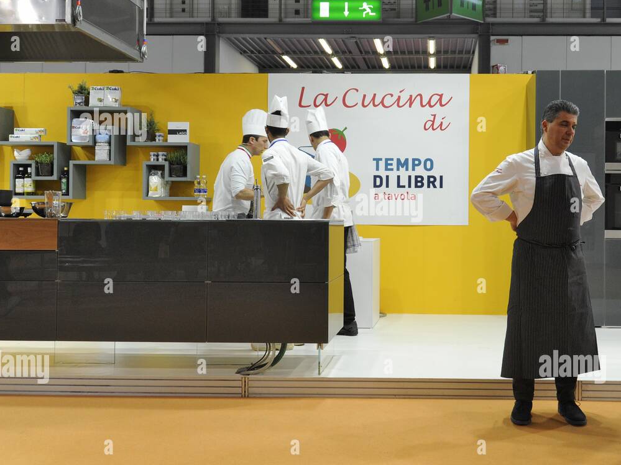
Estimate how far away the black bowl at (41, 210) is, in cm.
382.4
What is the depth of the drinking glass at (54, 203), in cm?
377.5
